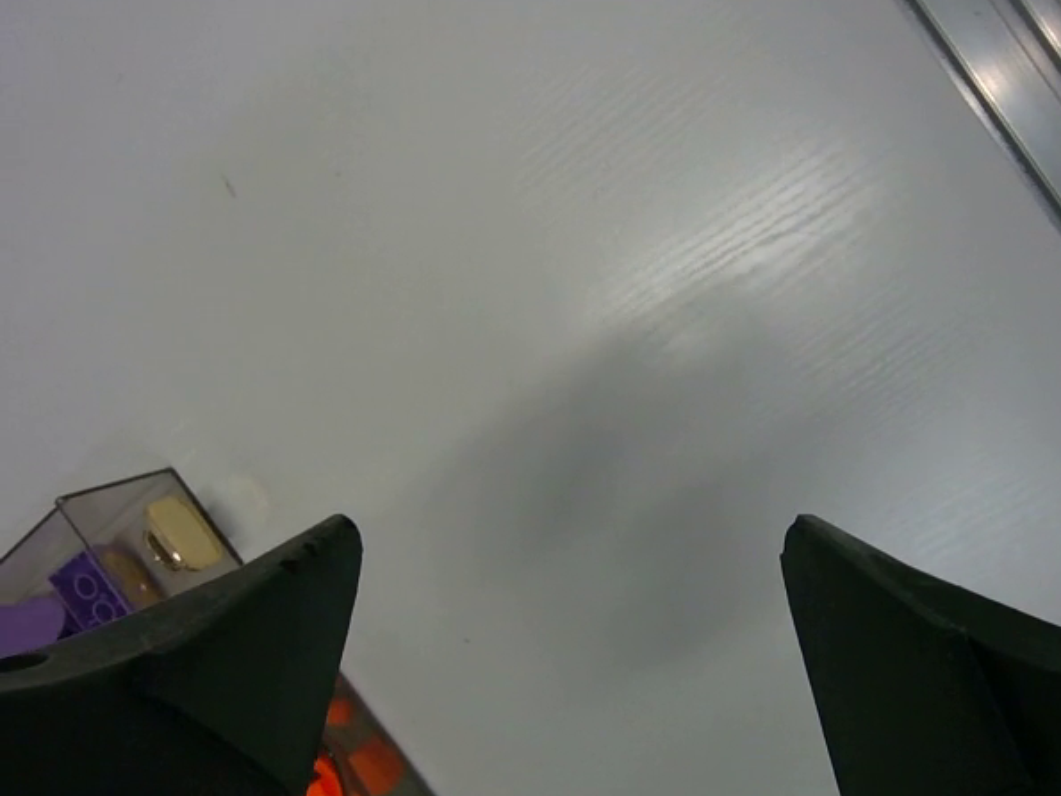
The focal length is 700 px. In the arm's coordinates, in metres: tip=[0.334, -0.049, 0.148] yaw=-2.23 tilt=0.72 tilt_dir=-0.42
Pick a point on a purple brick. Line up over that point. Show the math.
Purple brick: pixel (93, 602)
Spot straight below the gripper: (647, 419)
Offset right in the picture ≈ -0.277 m
Offset up in the picture ≈ -0.097 m
Picture right, in the arm's axes = (cos(yaw), sin(yaw)) = (cos(-2.23), sin(-2.23)) = (-0.612, -0.790)
Picture up, in the arm's axes = (-sin(yaw), cos(yaw)) = (0.790, -0.612)
Move = offset right × picture right + offset up × picture up = -0.277 × (-0.612, -0.790) + (-0.097) × (0.790, -0.612) = (0.093, 0.278) m
New position = tip + move = (0.334, -0.049) + (0.093, 0.278) = (0.427, 0.229) m
Length of the move = √(0.093² + 0.278²) = 0.293 m
Lined up before moving (within 0.02 m)? 0.293 ≥ 0.02, so no
